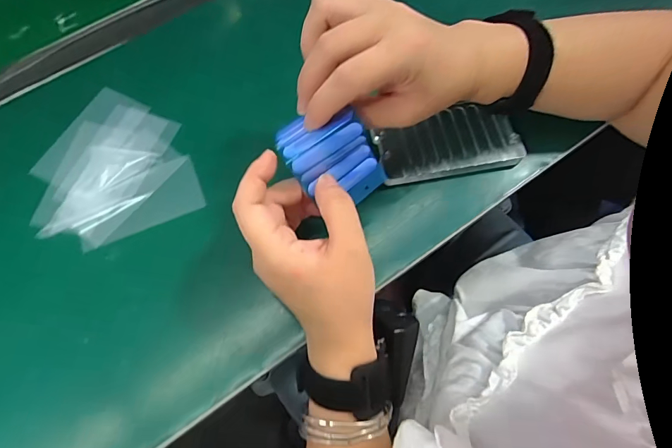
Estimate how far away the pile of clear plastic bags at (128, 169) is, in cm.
34.8
